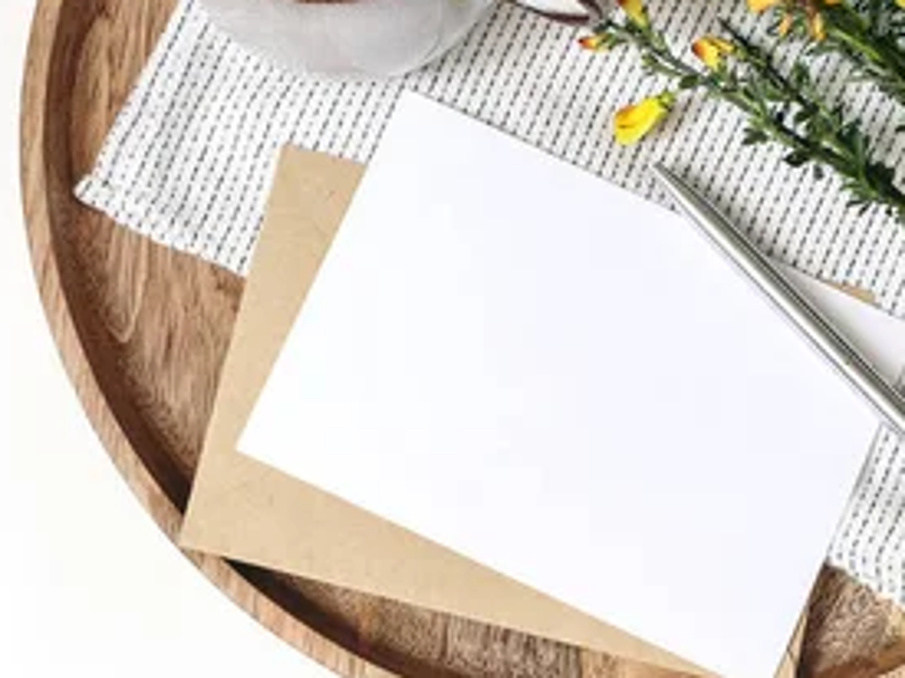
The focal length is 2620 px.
| the silver pen depth value | 71.7 cm. |
| estimated depth of the blank white card | 73.5 cm. |
| sensor-to-kraft paper envelope distance | 73.5 cm. |
| depth at pixel <100, 577> | 80.7 cm. |
